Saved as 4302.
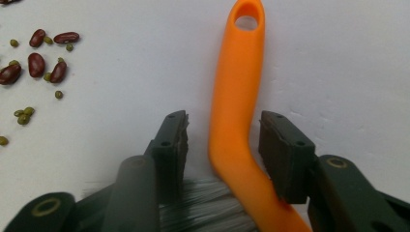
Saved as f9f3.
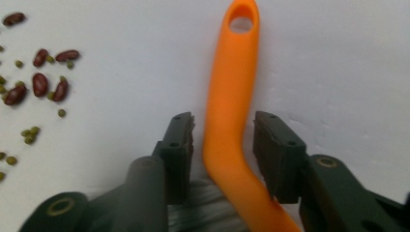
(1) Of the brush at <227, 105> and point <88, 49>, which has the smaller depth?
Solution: the brush at <227, 105>
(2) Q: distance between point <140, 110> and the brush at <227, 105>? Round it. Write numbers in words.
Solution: six centimetres
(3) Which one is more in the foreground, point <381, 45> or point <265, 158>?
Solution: point <265, 158>
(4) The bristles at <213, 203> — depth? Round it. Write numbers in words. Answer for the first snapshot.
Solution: nine centimetres
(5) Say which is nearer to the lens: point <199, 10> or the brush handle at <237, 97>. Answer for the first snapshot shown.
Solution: the brush handle at <237, 97>
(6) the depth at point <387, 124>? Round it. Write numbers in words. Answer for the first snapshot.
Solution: eleven centimetres
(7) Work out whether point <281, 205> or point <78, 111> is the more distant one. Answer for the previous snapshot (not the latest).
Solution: point <78, 111>
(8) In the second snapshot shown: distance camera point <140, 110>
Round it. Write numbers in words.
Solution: twelve centimetres
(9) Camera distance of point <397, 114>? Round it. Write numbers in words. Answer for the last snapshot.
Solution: eleven centimetres
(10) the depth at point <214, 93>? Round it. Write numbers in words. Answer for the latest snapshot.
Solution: nine centimetres
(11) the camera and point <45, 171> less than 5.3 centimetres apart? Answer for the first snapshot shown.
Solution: no
